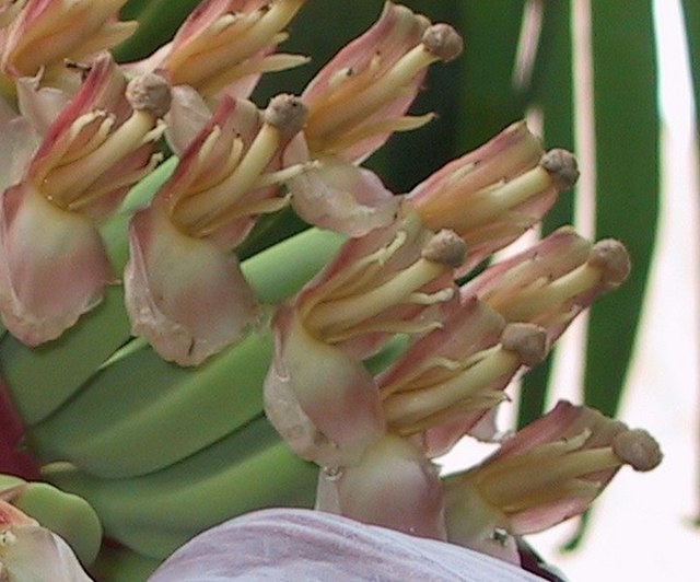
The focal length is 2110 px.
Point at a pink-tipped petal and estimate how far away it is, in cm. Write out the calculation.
Location: (319, 397)
Endpoints: (275, 317), (357, 461)
Size in the image = sqrt((357 - 275)^2 + (461 - 317)^2) = 166 px
Physical size ≈ 4.1 cm
Distance from the camera = focal length * physical size / size in the image = 2110 * 4.1 / 166 = 52.1 cm
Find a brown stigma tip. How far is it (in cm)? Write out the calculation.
Location: (610, 262)
Endpoints: (601, 241), (621, 283)
Size in the image = sqrt((621 - 601)^2 + (283 - 241)^2) = 47 px
Physical size ≈ 1.3 cm
Distance from the camera = focal length * physical size / size in the image = 2110 * 1.3 / 47 = 58.4 cm
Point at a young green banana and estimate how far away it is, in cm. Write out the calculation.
Location: (195, 489)
Endpoints: (46, 478), (313, 465)
Size in the image = sqrt((313 - 46)^2 + (478 - 465)^2) = 267 px
Physical size ≈ 7.2 cm
Distance from the camera = focal length * physical size / size in the image = 2110 * 7.2 / 267 = 56.9 cm
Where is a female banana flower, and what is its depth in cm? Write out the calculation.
Location: (207, 231)
Endpoints: (161, 353), (279, 95)
Size in the image = sqrt((279 - 161)^2 + (353 - 95)^2) = 284 px
Physical size ≈ 7.0 cm
Distance from the camera = focal length * physical size / size in the image = 2110 * 7.0 / 284 = 52.0 cm
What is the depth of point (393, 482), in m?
0.53
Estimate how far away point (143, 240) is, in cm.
52.1
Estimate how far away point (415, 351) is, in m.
0.54
